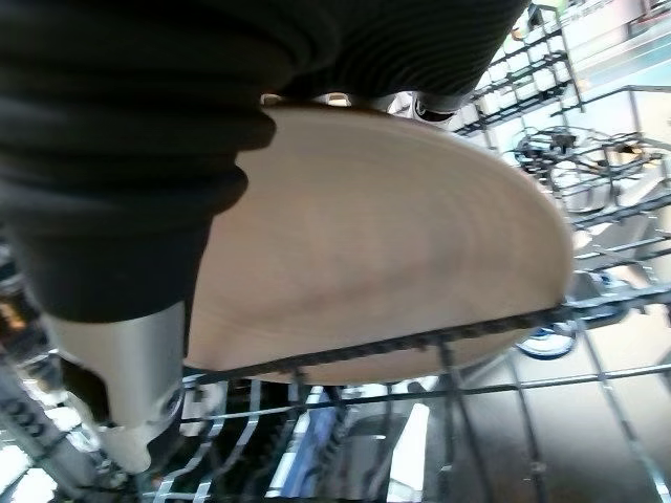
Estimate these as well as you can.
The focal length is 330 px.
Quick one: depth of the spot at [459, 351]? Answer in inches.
Approx. 7.8 inches.
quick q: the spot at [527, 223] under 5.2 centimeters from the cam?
Nope.
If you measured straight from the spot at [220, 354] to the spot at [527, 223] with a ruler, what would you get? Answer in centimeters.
Approx. 20.1 centimeters.
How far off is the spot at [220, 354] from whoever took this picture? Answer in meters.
Approx. 0.234 meters.
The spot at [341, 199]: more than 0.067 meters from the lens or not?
Yep.
